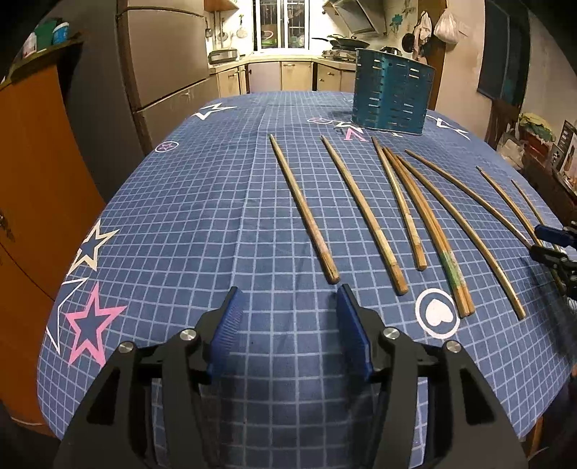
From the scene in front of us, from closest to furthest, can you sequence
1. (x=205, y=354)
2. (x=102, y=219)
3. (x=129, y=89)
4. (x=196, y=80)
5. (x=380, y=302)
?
(x=205, y=354)
(x=380, y=302)
(x=102, y=219)
(x=129, y=89)
(x=196, y=80)

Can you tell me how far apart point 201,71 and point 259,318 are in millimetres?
1060

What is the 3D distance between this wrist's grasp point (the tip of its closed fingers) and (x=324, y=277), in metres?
0.025

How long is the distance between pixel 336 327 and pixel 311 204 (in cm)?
10.5

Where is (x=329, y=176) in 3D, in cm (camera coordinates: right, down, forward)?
(4.0, -6.3, 21.4)

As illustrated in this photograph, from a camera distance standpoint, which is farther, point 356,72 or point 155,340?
point 356,72

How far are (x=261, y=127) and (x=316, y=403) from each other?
1.148ft

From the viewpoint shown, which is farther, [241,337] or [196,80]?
[196,80]

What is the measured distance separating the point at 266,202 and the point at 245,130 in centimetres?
19.0

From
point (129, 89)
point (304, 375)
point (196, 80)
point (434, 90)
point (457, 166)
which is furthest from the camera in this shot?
point (434, 90)

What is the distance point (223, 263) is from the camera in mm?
145

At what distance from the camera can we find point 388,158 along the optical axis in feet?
0.803

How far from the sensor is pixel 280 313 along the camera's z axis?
0.397 feet

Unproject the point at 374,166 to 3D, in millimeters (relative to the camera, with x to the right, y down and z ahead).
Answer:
(96, -84, 233)

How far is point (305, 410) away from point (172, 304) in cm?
10.0

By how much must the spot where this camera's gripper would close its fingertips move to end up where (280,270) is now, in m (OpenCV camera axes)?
(-0.006, -0.015, 0.011)

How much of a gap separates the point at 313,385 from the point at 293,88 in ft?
9.693

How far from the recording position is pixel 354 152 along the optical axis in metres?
0.254

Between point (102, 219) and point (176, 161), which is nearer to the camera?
point (102, 219)

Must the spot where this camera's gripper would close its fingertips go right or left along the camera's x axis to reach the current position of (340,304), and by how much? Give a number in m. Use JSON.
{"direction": "right", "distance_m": 0.027}

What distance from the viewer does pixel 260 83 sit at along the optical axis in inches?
88.31

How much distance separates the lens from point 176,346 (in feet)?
0.222

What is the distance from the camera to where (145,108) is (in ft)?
1.514

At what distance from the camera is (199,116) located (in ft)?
1.314

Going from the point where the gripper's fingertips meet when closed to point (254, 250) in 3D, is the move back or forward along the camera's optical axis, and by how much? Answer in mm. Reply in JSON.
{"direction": "forward", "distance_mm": 21}

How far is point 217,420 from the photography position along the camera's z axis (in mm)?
78

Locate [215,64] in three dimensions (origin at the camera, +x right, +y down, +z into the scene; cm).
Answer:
(-92.5, -217.4, 200.0)
